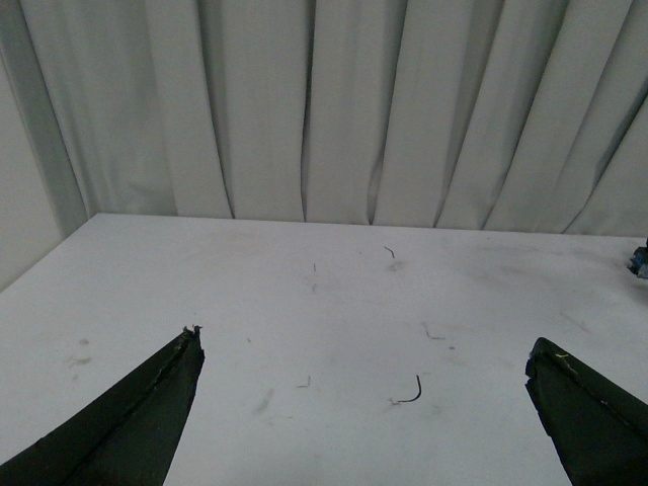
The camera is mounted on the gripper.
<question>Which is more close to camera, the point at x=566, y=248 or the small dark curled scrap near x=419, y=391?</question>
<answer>The small dark curled scrap near x=419, y=391</answer>
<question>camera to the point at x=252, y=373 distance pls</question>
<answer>41.5 cm</answer>
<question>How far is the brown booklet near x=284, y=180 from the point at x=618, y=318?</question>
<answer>Not visible</answer>
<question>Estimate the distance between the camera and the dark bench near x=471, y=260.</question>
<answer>Not in view</answer>
